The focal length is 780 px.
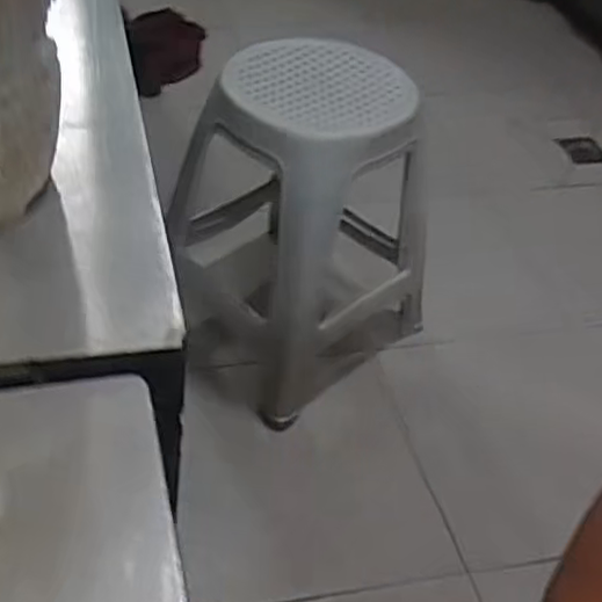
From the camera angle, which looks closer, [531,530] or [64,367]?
[64,367]

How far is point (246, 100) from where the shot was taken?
1.017 m

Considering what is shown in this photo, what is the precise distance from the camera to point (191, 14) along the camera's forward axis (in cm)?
243.5

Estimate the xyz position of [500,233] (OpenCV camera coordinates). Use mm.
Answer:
(381, -132, 1551)

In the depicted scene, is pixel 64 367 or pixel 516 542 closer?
pixel 64 367

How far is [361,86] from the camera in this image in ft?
3.506

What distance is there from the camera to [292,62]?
3.465 ft

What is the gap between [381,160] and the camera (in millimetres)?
1074

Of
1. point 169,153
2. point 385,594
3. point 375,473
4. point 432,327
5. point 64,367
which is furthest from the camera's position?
point 169,153

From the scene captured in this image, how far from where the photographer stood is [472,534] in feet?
4.035

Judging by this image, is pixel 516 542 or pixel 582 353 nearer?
pixel 516 542

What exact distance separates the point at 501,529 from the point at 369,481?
0.207 metres

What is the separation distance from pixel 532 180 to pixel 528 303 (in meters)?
0.410

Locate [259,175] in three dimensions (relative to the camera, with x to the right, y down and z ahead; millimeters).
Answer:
(-67, -202, 1245)

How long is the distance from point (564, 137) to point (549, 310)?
62.9 centimetres

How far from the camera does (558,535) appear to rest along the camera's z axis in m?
1.241

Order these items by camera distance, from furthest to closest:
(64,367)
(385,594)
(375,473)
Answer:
(375,473), (385,594), (64,367)

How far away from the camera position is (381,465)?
123.6 cm

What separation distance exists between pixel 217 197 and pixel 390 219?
0.980 ft

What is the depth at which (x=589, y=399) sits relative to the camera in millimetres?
1345

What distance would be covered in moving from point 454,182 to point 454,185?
0.044 ft

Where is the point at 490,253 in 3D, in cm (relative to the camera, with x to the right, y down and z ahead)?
(35.8, -9.3, 153.9)

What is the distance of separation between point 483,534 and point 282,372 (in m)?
0.382
